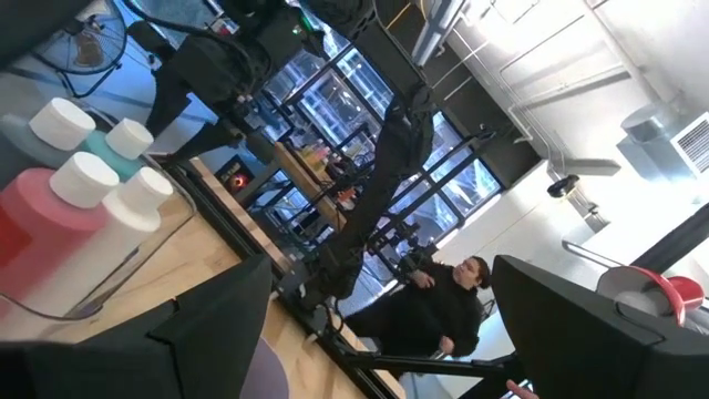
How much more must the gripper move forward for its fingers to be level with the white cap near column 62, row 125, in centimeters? I'd say 13.3 centimeters.
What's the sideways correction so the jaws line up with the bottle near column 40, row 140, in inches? Something like 8.4 inches to the left.
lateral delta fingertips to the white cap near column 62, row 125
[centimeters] Best guess: 19.8 centimeters to the left.
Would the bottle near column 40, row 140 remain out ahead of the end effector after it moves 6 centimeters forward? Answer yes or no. Yes.
